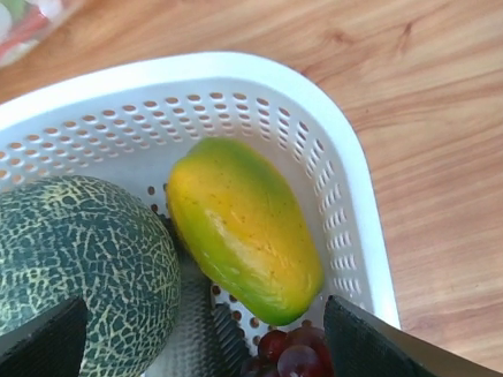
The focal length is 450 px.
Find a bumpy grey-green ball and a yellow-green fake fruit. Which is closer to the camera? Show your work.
Bumpy grey-green ball: pixel (56, 238), depth ≈ 19.0 cm
Yellow-green fake fruit: pixel (235, 211), depth ≈ 21.6 cm
Depths: 19.0 < 21.6
Closer: bumpy grey-green ball
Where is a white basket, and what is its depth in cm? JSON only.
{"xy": [117, 125], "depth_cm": 24.8}
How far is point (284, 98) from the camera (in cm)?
19.8
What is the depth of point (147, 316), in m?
0.21
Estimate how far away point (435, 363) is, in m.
0.09
